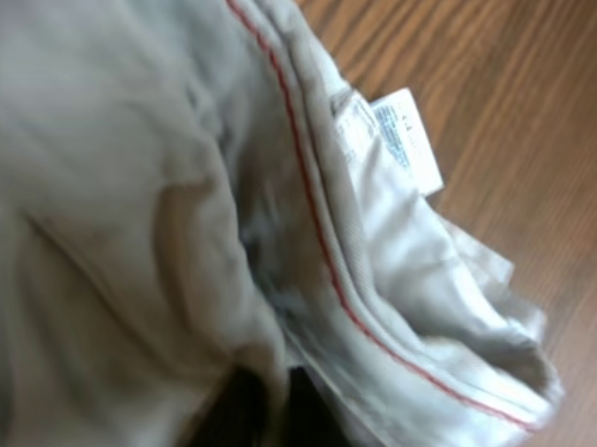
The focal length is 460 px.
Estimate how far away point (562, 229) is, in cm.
19.0
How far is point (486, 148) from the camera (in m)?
0.18
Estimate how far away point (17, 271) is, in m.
0.14
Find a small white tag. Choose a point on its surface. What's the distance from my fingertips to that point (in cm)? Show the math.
Where the fingertips would meet: pixel (270, 384), depth ≈ 9.5 cm
Small white tag: pixel (396, 113), depth ≈ 16.5 cm
Forward = object depth − fingertip depth = 16.5 − 9.5 = 7.0 cm
Right of the fingertips ≈ 4.5 cm
Down from the fingertips ≈ -7.3 cm
Total distance = √(forward² + right² + down²) = √(7.0² + 4.5² + (-7.3)²) = 11.1 cm
